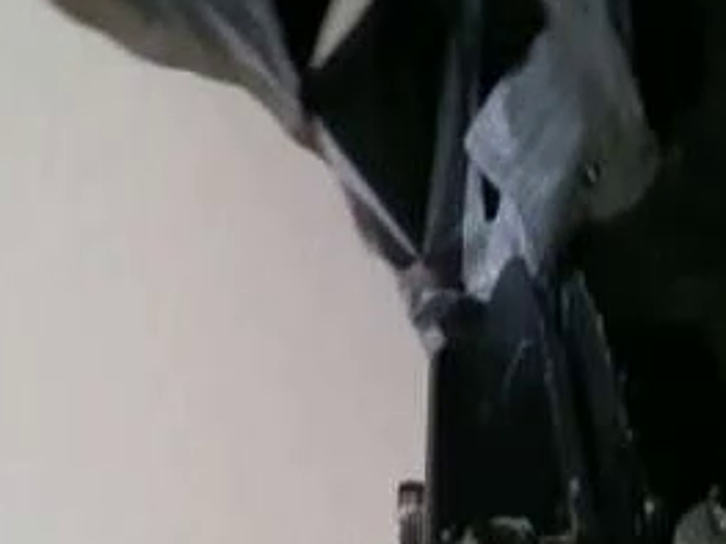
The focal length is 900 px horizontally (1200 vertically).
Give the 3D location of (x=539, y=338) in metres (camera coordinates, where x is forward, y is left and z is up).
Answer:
(0.113, -0.023, -0.006)

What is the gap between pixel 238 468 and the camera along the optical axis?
0.915 ft

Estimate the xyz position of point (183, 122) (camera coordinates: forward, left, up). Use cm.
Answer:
(21.7, 4.2, 2.6)

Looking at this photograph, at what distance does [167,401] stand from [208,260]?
0.050m

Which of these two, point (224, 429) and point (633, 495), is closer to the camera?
point (633, 495)

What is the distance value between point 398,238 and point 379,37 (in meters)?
0.023

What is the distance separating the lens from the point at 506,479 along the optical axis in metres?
0.098

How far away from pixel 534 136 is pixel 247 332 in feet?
0.460

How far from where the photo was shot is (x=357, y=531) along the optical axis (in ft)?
0.918

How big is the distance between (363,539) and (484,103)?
0.175 m

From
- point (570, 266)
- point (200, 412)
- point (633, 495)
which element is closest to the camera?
point (633, 495)

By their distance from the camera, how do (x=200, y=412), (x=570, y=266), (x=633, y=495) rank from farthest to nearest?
(x=200, y=412)
(x=570, y=266)
(x=633, y=495)

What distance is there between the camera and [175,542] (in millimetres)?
310

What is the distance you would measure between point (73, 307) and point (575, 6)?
0.603ft

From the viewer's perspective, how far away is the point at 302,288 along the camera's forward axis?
0.765 feet

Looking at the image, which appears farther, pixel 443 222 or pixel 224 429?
pixel 224 429

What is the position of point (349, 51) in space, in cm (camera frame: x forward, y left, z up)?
(13.5, 0.2, 2.5)

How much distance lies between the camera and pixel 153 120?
0.719 ft

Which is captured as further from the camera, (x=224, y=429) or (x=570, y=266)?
(x=224, y=429)

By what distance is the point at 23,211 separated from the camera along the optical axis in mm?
247

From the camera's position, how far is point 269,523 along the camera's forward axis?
290 millimetres

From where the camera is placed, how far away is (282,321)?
241 mm

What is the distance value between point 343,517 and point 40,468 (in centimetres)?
10.5
